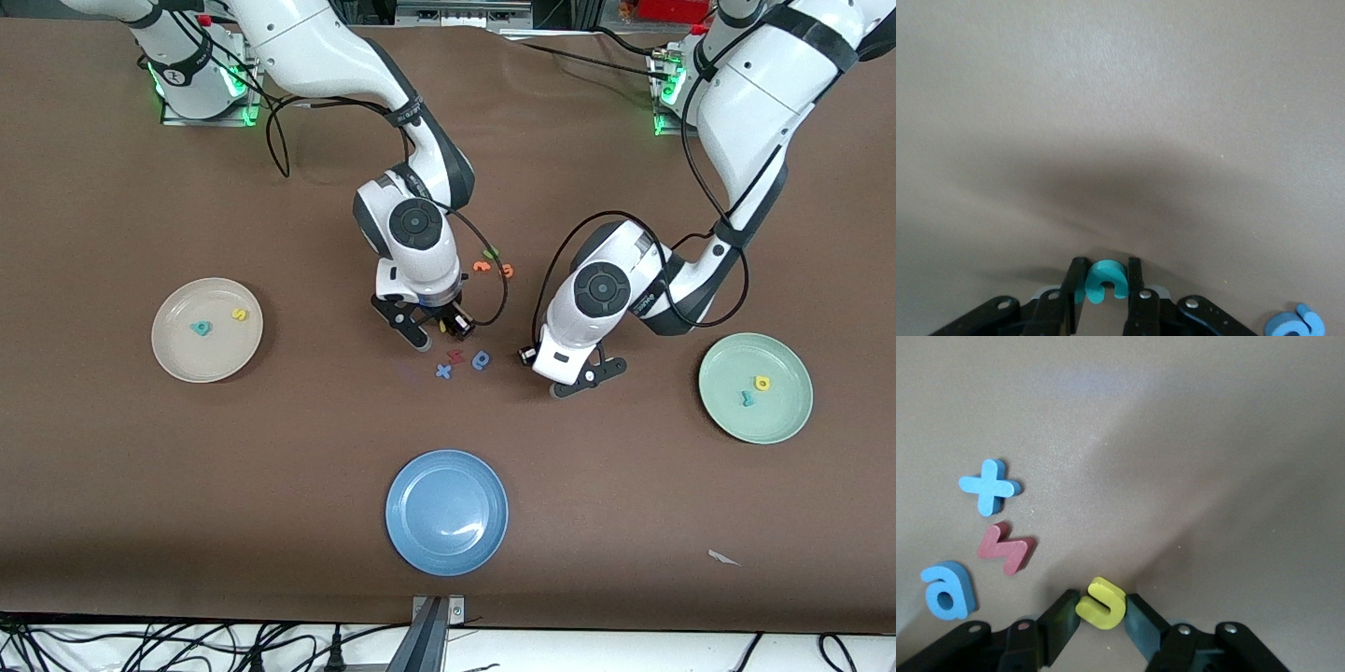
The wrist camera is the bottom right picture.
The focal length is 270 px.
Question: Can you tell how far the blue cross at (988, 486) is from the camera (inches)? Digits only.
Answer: 5.5

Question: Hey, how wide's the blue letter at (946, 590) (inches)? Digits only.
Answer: 1.0

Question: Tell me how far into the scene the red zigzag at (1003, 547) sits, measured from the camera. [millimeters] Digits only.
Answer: 145

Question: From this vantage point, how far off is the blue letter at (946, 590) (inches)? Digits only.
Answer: 6.0

